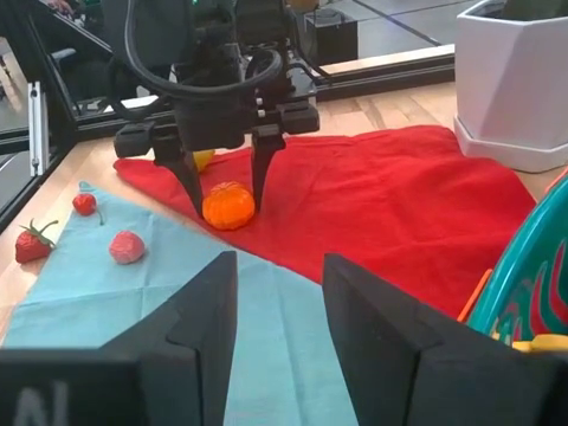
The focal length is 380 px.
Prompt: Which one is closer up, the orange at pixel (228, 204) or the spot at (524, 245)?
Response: The spot at (524, 245) is closer to the camera.

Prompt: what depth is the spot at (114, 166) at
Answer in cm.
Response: Estimated at 51cm.

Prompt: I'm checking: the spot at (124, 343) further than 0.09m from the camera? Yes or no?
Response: no

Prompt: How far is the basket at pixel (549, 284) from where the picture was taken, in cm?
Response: It's roughly 24cm from the lens.

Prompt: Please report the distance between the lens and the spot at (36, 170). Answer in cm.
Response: Close to 54cm.

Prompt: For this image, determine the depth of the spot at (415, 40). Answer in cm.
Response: It's 345cm away.

